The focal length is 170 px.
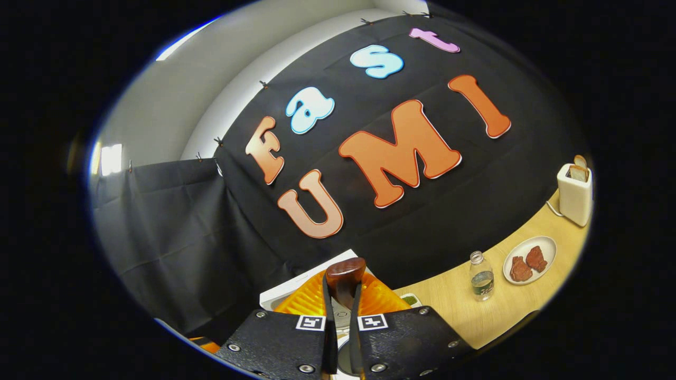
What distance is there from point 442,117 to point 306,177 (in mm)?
596

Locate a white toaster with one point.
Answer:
[574,193]

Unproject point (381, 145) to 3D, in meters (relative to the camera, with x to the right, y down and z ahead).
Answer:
(0.139, -0.188, 0.552)

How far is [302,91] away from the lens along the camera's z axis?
2.061 feet

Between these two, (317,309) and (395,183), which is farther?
(395,183)

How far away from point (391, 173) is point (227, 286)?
88.9 cm

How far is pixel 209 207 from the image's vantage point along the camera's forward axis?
745 mm

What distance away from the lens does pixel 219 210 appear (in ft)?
2.58

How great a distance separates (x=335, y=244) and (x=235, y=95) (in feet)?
4.29

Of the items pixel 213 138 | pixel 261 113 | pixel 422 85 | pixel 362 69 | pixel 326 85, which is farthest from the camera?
pixel 213 138

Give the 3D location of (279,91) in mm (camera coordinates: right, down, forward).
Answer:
(-318, -600, 683)

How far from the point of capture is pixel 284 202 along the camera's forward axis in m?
0.79

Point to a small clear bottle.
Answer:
(480,283)

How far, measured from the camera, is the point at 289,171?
73.4cm

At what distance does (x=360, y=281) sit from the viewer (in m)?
0.10

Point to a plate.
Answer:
(529,252)

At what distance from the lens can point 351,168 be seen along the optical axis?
0.61 metres

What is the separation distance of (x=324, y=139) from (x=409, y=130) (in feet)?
1.05

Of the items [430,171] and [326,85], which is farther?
[326,85]

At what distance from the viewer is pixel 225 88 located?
0.89m
